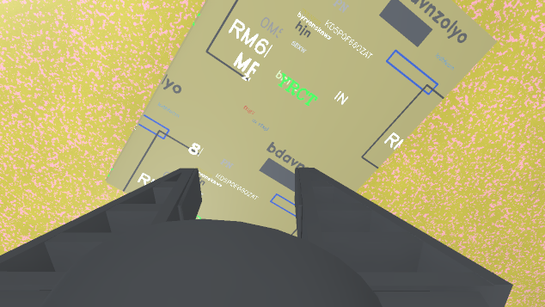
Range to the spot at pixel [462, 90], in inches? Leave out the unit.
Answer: 7.7
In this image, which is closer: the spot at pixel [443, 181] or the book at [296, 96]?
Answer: book at [296, 96]
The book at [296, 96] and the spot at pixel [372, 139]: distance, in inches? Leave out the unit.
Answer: 1.8
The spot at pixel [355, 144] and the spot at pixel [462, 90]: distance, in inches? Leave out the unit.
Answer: 2.9
